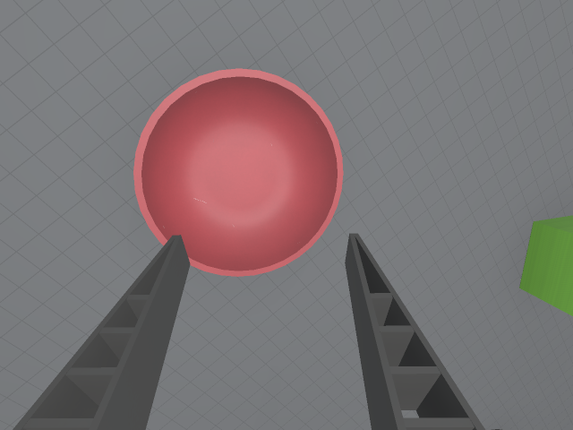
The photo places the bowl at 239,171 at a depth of 16.2 centimeters.
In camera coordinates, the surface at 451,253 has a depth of 22.2 centimeters.
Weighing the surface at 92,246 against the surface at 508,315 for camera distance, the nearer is the surface at 92,246.
